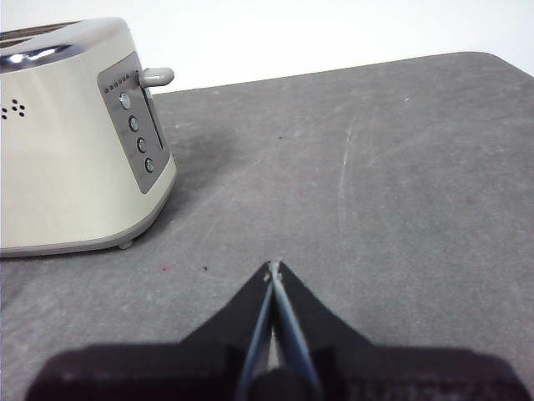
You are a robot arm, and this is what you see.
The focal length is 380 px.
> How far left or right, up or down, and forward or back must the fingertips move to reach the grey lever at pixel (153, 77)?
4 inches left, 2 inches up and 10 inches forward.
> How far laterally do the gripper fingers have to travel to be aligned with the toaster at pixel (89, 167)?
6 inches left.
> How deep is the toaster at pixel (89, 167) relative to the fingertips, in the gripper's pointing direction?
7 inches.
